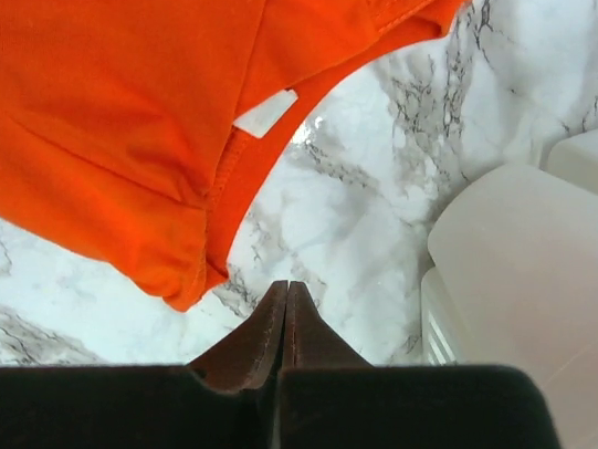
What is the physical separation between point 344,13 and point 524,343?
0.519 ft

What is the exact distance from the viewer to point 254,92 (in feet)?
0.65

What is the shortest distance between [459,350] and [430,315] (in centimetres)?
5.9

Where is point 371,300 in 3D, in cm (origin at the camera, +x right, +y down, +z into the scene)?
(5.2, 5.4, 30.7)

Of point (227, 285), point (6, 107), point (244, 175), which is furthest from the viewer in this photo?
point (227, 285)

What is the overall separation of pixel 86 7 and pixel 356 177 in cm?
14.9

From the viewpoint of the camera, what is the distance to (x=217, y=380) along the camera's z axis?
7.1 centimetres

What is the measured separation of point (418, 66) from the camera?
0.22 m

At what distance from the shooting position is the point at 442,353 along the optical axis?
0.28m

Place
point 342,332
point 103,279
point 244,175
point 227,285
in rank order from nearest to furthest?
point 244,175 → point 103,279 → point 227,285 → point 342,332

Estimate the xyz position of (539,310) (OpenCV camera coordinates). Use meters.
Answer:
(0.102, 0.036, 0.180)

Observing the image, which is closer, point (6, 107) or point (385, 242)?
point (6, 107)

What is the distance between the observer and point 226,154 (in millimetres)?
215

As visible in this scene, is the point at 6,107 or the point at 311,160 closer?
the point at 6,107

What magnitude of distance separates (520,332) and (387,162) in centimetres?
11.2

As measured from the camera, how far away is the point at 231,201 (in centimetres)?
23.1

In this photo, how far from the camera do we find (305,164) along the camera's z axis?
0.767 ft

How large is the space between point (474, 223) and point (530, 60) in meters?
0.09

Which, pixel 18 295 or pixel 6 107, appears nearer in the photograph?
pixel 6 107

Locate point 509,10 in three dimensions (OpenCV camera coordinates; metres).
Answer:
(0.103, -0.105, 0.212)

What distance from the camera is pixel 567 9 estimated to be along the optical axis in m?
0.22

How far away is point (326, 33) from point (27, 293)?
208 millimetres

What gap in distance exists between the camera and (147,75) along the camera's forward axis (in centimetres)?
18.3
